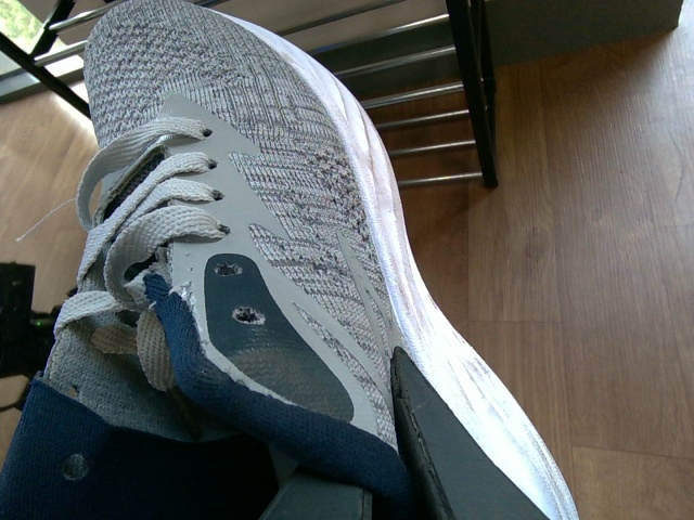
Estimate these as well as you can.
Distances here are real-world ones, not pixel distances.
[request] Give an estimate of the distance between point column 88, row 285 and point column 542, row 378.
[reply] 0.529m
[request] Which is closest to the camera between point column 246, row 271 and point column 88, row 285?
[reply] point column 246, row 271
[request] Seen from the camera, which is farther off, point column 664, row 342 or point column 215, row 94?
[reply] point column 664, row 342
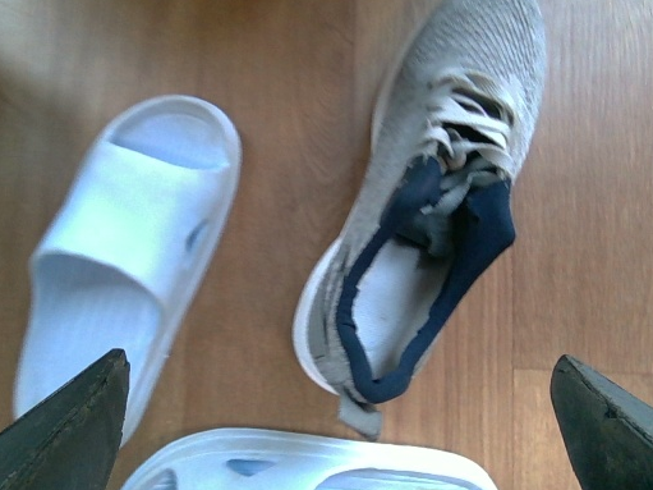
[request] Give an estimate of the distance between point column 529, row 390 and point column 528, row 59.
[reply] 0.204m
[request] Which is closest to the camera between point column 497, row 221 and point column 127, row 479?
[reply] point column 497, row 221
[request] Seen from the camera, which is farther off, point column 46, row 129 or point column 528, row 59?
[reply] point column 46, row 129
